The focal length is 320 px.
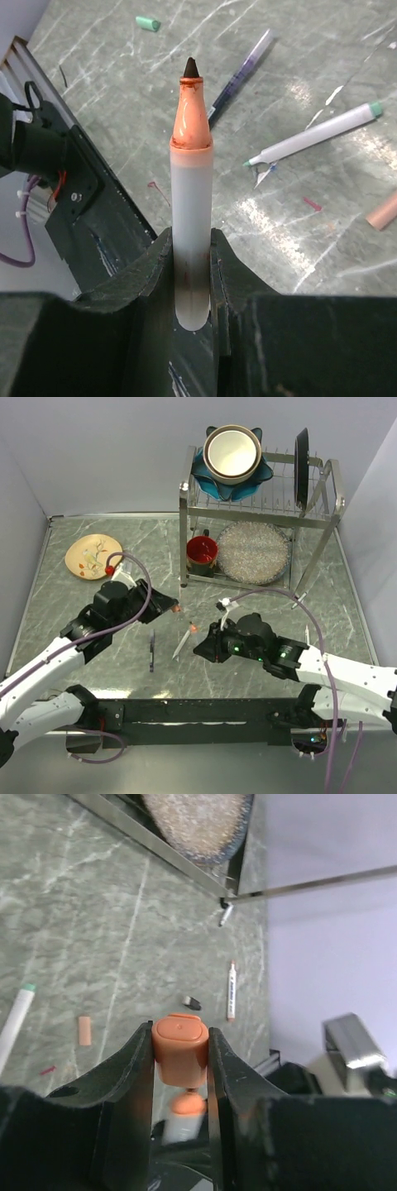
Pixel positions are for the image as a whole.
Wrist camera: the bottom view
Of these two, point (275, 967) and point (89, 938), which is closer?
point (89, 938)

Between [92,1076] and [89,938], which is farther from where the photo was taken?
[89,938]

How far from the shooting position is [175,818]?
40.9 centimetres

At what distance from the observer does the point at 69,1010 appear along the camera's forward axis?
1.083 feet

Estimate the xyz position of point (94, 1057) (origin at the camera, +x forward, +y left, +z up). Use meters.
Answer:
(0.357, 0.115, -0.072)

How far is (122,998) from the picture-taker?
389 mm

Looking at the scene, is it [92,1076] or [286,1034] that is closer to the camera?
[92,1076]

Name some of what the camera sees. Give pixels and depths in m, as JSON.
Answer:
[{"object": "orange cap", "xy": [180, 1052], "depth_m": 0.130}]

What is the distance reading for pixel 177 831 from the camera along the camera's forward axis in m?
0.416

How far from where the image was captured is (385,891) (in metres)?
0.652

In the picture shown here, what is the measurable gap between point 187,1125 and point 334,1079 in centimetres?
11.1

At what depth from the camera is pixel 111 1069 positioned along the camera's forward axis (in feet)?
0.303

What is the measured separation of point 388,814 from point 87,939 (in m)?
0.645

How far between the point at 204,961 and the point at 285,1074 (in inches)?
12.39

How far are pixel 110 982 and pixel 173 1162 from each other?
0.209 metres

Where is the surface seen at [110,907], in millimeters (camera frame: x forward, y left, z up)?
(371, 101, 98)

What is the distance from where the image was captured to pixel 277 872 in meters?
0.773

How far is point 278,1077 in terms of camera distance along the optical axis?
246mm
